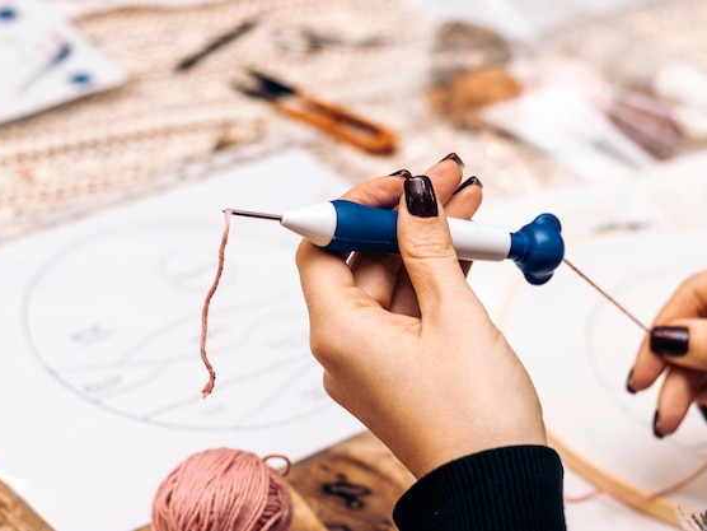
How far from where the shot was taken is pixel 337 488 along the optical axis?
1.96ft

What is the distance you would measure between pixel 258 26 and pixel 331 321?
670 mm

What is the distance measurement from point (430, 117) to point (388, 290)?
46 centimetres

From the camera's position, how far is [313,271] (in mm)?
479

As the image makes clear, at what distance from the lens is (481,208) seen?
2.73ft

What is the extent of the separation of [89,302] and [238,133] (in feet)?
0.88

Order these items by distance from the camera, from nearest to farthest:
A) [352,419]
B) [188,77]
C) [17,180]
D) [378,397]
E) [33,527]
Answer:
1. [378,397]
2. [33,527]
3. [352,419]
4. [17,180]
5. [188,77]

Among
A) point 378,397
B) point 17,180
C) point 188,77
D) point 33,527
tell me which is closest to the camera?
point 378,397

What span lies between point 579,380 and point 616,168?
314mm

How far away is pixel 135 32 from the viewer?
1.01 m

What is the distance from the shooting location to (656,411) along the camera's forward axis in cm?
62

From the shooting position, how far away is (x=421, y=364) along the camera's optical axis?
1.44 feet

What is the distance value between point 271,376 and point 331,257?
196 mm

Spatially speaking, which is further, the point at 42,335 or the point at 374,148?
the point at 374,148

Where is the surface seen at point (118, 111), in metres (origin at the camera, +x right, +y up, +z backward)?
(-0.24, 0.15, -0.90)

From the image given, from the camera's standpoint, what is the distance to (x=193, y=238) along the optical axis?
0.76 meters

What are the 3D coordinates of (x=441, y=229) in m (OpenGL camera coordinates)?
(0.05, 0.02, -0.47)

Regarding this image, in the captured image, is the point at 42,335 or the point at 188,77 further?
the point at 188,77

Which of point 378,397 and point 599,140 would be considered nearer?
point 378,397

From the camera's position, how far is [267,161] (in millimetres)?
856

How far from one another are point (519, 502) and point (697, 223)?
1.75 ft

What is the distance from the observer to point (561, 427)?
0.64 meters

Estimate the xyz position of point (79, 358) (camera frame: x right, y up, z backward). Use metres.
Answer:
(-0.20, -0.07, -0.64)
